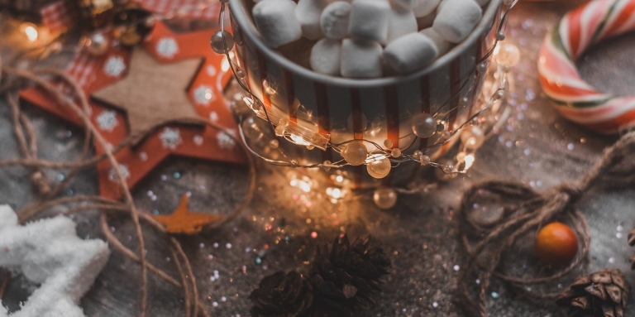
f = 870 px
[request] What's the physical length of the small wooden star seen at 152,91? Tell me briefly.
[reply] around 44 millimetres
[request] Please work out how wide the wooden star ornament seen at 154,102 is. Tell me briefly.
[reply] Around 79 millimetres, I'd say.
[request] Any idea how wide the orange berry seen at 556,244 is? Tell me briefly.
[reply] Just about 15 millimetres.
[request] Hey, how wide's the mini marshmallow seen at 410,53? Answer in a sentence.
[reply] That'd be about 11 millimetres.
